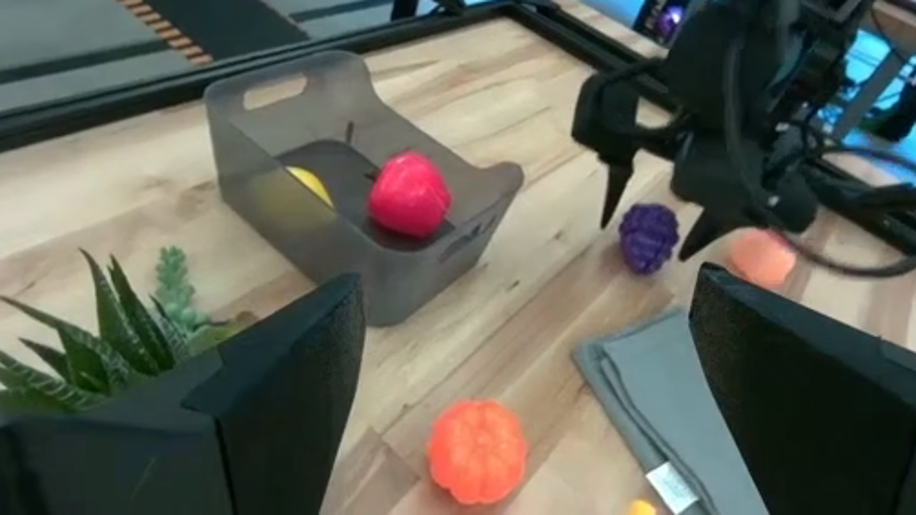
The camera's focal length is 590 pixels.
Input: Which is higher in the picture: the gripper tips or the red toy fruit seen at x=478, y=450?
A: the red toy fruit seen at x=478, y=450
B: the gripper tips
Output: B
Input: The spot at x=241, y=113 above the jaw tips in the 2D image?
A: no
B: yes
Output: B
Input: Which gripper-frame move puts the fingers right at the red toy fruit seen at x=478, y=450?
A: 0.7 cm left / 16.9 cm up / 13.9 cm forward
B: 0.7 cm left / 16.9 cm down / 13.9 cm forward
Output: B
